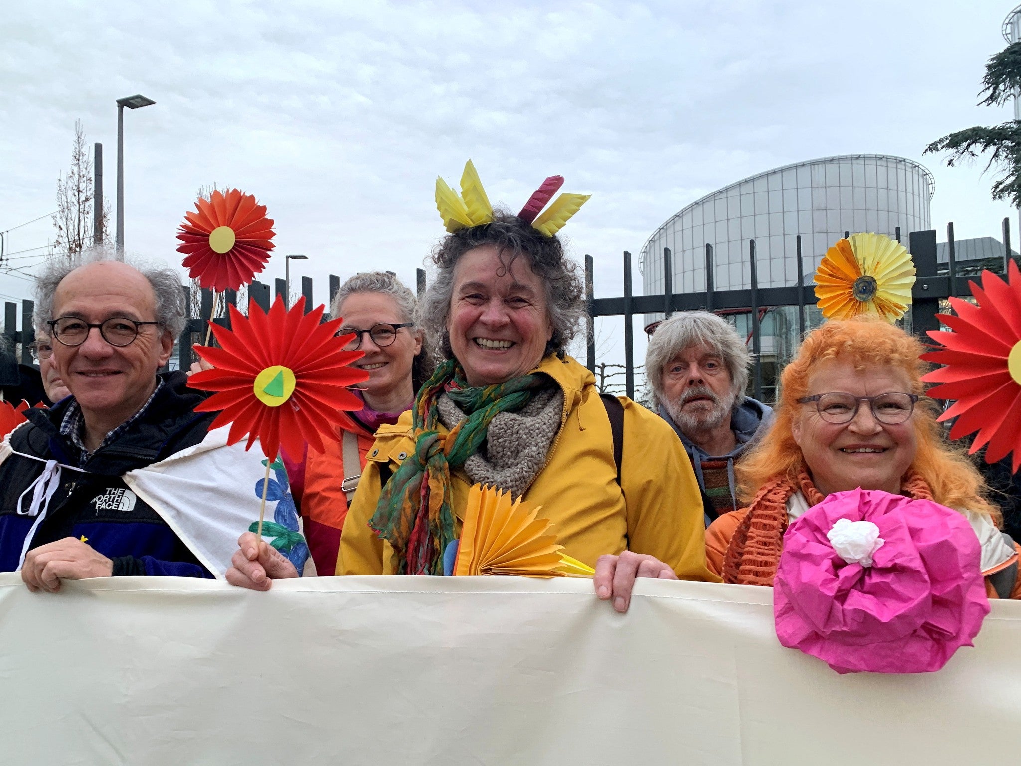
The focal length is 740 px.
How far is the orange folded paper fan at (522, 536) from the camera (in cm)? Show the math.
Opposite edges: (452, 567), (594, 569)
Actual size ≈ 27.5 cm
Size in the image = sqrt((594 - 452)^2 + (569 - 567)^2) = 142 px
Distance = focal length * actual size / size in the image = 740 * 27.5 / 142 = 143.3 cm
